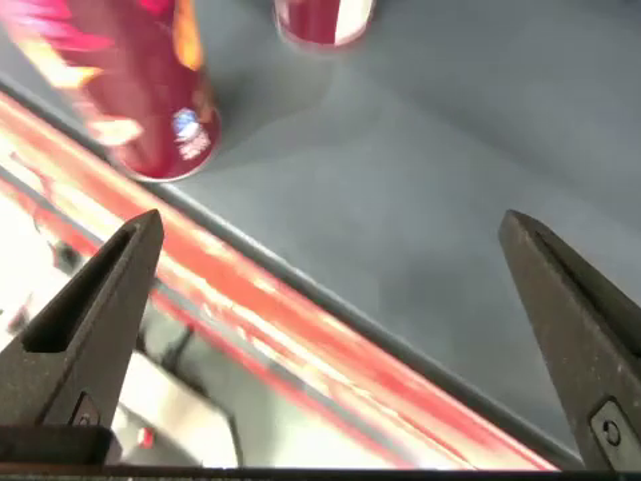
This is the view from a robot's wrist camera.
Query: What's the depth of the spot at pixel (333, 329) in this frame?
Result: 9.3in
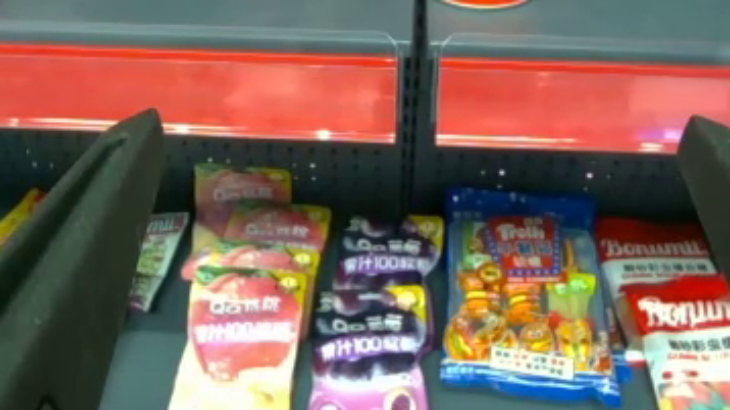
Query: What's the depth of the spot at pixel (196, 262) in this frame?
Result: 27.2in
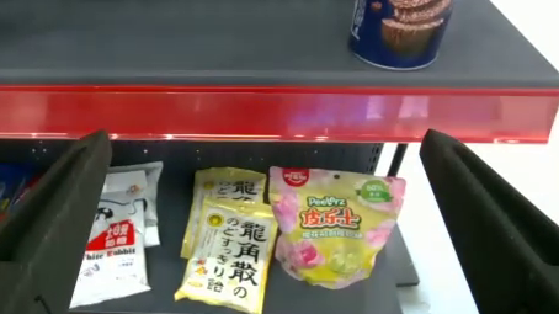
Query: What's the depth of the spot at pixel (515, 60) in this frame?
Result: 12.7in
